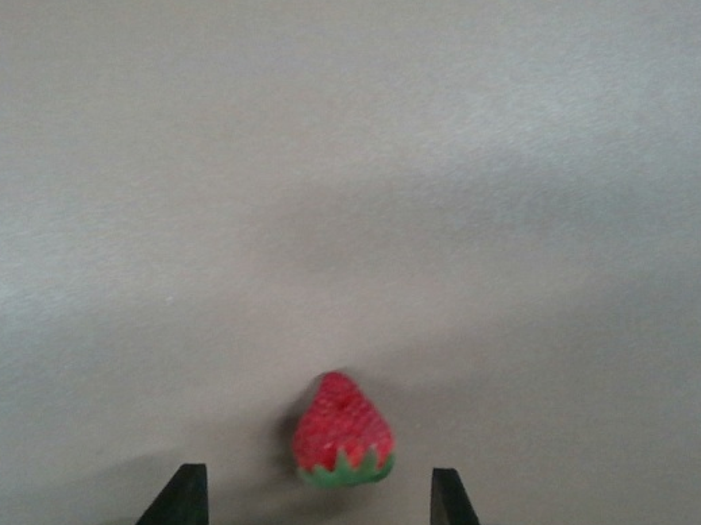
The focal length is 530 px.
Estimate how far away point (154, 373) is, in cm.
17.0
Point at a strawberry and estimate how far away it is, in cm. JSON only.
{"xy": [342, 439], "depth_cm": 15.6}
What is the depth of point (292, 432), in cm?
17.8
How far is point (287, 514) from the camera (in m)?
0.182
